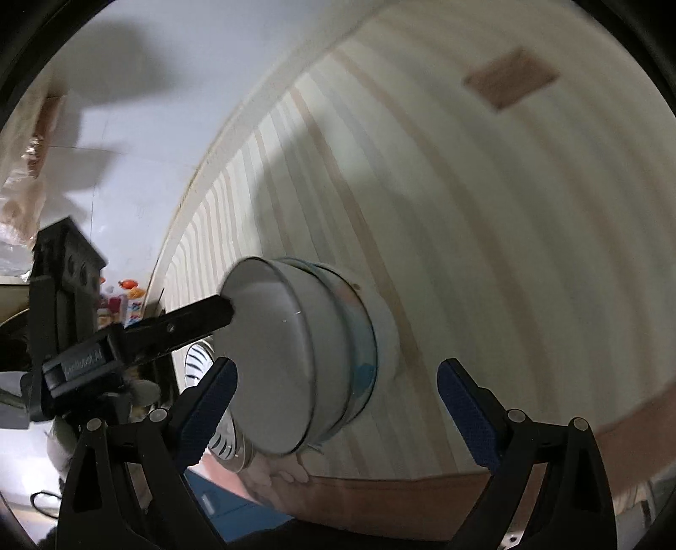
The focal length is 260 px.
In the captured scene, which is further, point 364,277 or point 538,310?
point 364,277

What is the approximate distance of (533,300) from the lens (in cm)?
13.5

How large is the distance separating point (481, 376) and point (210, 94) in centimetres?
44.7

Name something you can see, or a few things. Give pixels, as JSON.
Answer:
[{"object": "white wall", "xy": [126, 127]}]

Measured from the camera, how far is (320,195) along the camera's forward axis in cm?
24.7

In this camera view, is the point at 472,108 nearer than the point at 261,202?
Yes

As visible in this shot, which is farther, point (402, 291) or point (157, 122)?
point (157, 122)

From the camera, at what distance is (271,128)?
304 millimetres

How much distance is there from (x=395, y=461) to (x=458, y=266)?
0.578ft

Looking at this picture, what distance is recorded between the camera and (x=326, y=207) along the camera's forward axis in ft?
0.796

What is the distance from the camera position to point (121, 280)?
1.821ft

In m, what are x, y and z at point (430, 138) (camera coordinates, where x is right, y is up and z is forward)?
(0.076, 0.117, 0.177)

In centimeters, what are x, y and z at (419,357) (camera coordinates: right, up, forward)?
(6.3, -5.5, 18.6)

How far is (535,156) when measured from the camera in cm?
12.6

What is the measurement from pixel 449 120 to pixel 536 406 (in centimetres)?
22.5

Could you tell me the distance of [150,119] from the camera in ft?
0.806

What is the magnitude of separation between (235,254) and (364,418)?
0.265m

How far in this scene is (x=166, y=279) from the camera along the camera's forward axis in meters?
0.614
